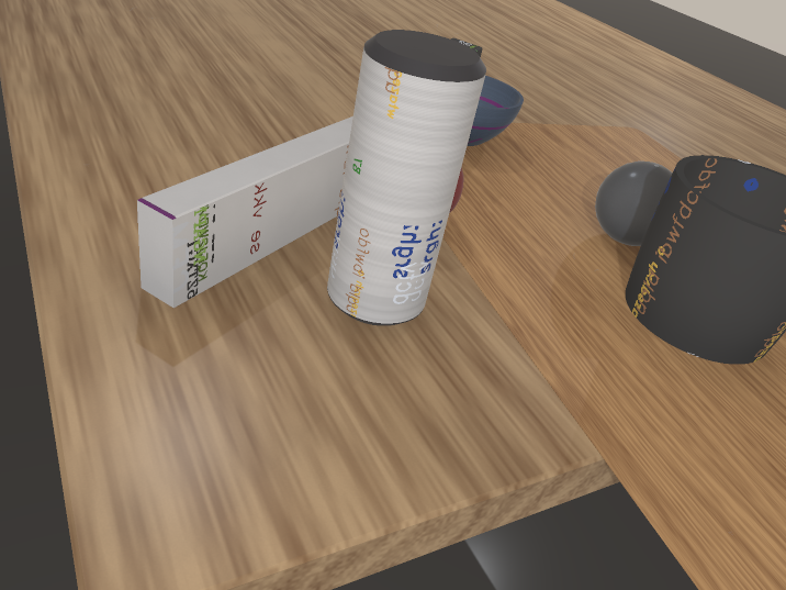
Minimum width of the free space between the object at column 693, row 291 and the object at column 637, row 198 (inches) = 0.4 in
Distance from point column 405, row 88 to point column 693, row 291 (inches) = 7.6 in
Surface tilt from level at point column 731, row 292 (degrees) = 88°
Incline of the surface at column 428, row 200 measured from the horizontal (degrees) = 90°
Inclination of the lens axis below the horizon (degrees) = 35°
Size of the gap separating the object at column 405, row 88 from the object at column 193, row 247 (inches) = 1.5 in
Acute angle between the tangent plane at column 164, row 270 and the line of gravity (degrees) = 0°
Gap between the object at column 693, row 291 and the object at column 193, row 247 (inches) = 6.7 in
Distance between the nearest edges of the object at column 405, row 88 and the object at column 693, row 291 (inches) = 4.9 in
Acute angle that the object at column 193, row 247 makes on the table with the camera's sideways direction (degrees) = 58°
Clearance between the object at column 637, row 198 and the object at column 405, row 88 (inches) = 6.0 in
